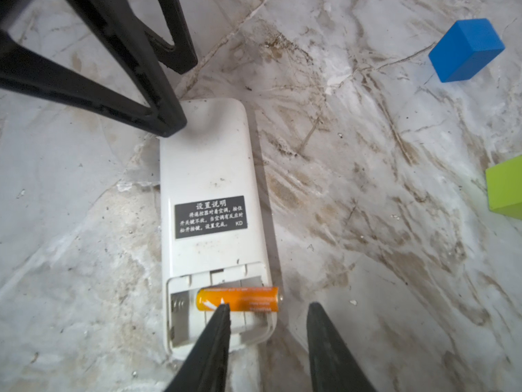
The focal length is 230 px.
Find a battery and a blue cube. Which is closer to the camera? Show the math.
Battery: pixel (245, 299), depth ≈ 10.8 cm
Blue cube: pixel (470, 45), depth ≈ 17.0 cm
Comparison: 10.8 < 17.0
Closer to the camera: battery
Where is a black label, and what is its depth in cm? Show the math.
Location: (218, 215)
Opposite edges: (175, 221), (245, 211)
Span in pixels = √((245 − 175)² + (221 − 211)²) = 71 px
True span ≈ 3.6 cm
Depth = focal length × true span ÷ span in pixels = 230 × 3.6 ÷ 71 = 11.7 cm
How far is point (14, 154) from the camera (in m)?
0.14
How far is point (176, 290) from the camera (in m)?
0.11
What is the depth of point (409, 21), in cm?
21.7
